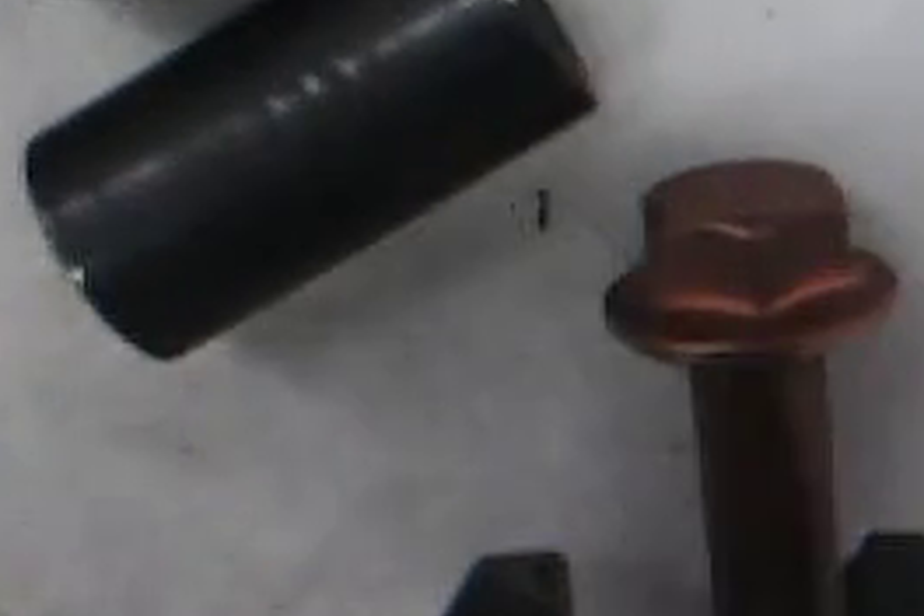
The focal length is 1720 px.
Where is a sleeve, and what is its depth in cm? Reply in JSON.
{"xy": [295, 166], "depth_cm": 10.5}
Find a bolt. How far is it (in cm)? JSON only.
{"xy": [757, 295], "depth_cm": 11.0}
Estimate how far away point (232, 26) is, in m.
0.109
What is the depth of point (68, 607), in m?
0.127
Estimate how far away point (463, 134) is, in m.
0.107
